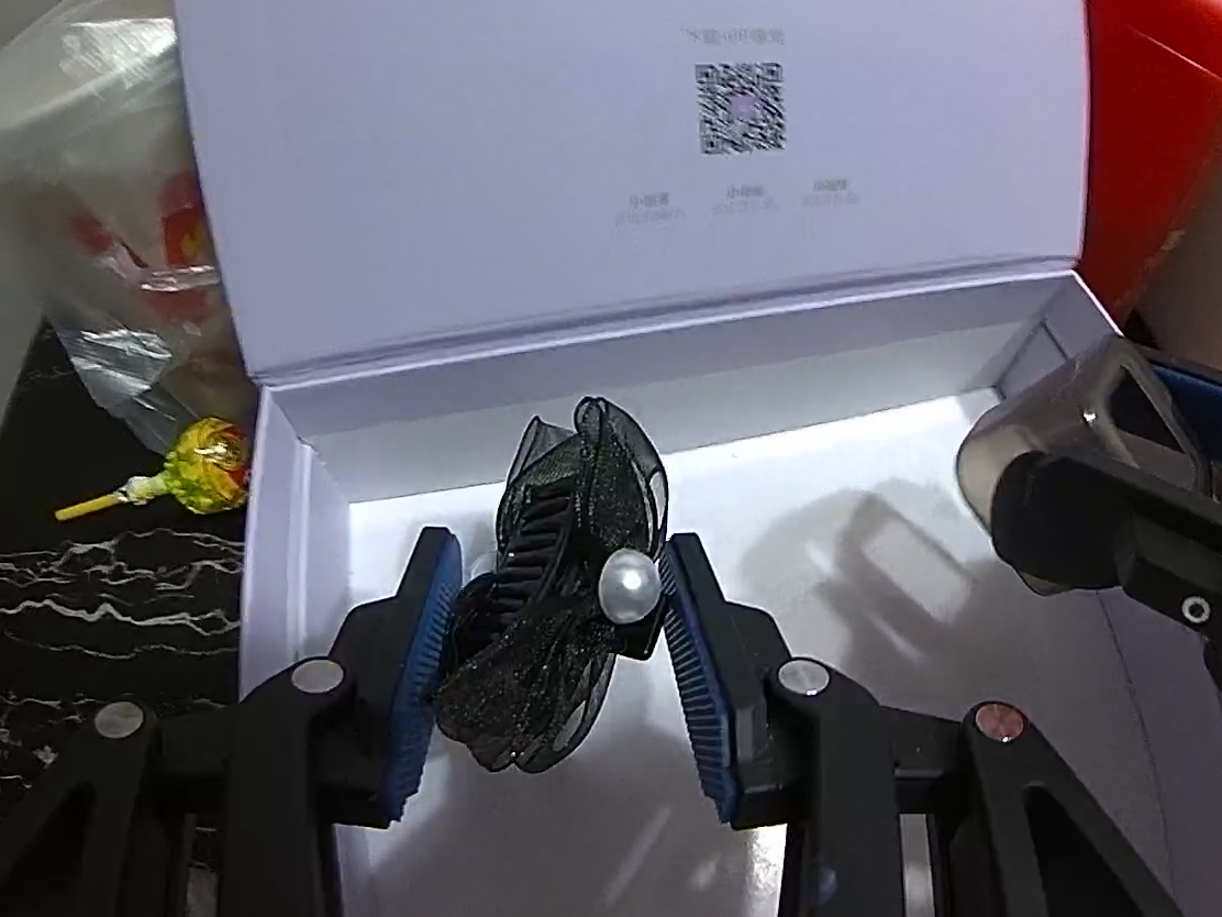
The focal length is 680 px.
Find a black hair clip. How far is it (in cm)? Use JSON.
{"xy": [546, 621], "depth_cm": 9.2}
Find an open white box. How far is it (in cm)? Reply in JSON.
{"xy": [277, 511], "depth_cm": 13.3}
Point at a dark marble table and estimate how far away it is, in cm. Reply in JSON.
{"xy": [96, 621], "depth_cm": 16.5}
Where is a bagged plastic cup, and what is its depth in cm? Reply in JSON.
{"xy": [107, 159], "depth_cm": 11.8}
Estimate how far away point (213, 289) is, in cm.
15.1
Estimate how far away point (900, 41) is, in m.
0.123
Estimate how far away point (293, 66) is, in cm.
11.5
